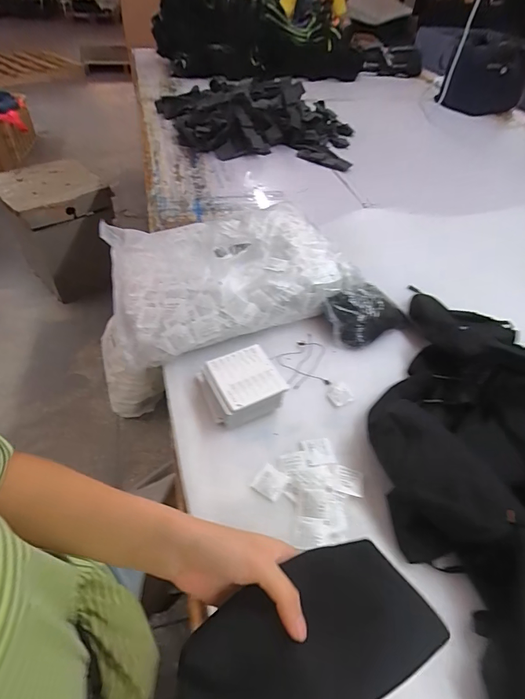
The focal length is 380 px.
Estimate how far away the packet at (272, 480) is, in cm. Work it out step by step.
Edges: (257, 474), (284, 492)
Real size ≈ 4.4 cm
Size in pixels = √((284 - 257)² + (492 - 474)²) = 32 px
Depth = focal length · real size / size in pixels = 380 · 4.4 / 32 = 52.3 cm
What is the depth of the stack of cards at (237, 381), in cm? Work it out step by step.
Edges: (208, 407), (283, 377)
Real size ≈ 12.5 cm
Size in pixels = √((283 - 208)² + (407 - 377)²) = 81 px
Depth = focal length · real size / size in pixels = 380 · 12.5 / 81 = 58.6 cm
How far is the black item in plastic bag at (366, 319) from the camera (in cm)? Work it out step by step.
Edges: (336, 340), (401, 311)
Real size ≈ 13.3 cm
Size in pixels = √((401 - 336)² + (340 - 311)²) = 71 px
Depth = focal length · real size / size in pixels = 380 · 13.3 / 71 = 71.2 cm
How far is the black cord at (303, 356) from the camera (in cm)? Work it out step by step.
Edges: (298, 340), (326, 386)
Real size ≈ 9.2 cm
Size in pixels = √((326 - 298)² + (386 - 340)²) = 54 px
Depth = focal length · real size / size in pixels = 380 · 9.2 / 54 = 64.7 cm
